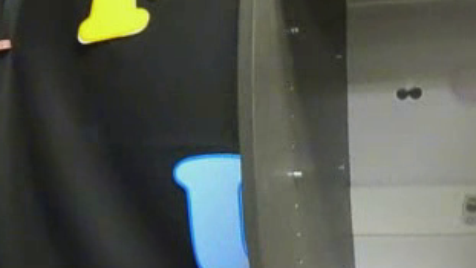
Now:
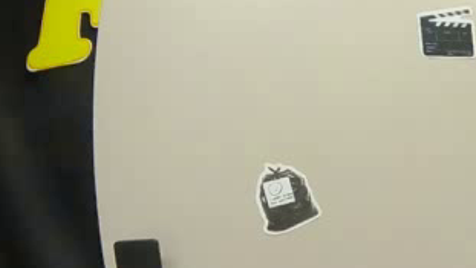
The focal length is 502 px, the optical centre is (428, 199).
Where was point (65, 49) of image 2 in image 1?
[119, 20]
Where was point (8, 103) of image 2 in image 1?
[58, 77]
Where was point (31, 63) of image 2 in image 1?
[82, 35]
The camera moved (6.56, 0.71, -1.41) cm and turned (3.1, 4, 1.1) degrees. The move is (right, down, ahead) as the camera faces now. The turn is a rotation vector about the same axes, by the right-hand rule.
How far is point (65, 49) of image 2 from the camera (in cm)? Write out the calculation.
In image 1: (119, 20)
Lens distortion: too large to triangulate
Depth ≈ 74.9 cm
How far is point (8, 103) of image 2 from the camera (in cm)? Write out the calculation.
In image 1: (58, 77)
Lens distortion: too large to triangulate
Depth ≈ 73.5 cm
